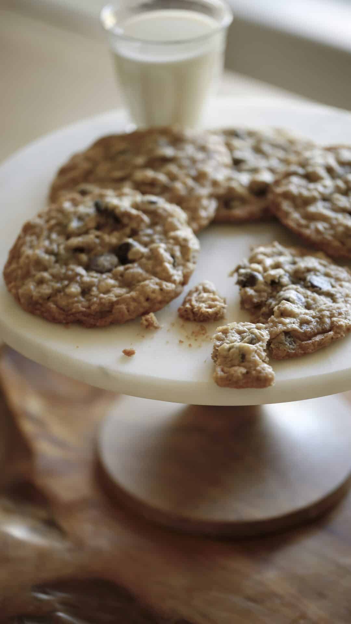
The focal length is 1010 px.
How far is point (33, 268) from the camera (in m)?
0.512
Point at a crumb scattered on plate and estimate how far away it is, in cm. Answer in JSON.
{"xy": [203, 304], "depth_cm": 50.1}
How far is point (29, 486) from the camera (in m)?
0.677
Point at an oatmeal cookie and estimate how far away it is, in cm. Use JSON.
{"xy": [101, 257], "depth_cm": 51.5}
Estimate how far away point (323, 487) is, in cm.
63.0
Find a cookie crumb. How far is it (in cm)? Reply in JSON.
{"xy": [241, 356], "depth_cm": 46.8}
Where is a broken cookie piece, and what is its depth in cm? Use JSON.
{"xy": [305, 329], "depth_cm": 47.8}
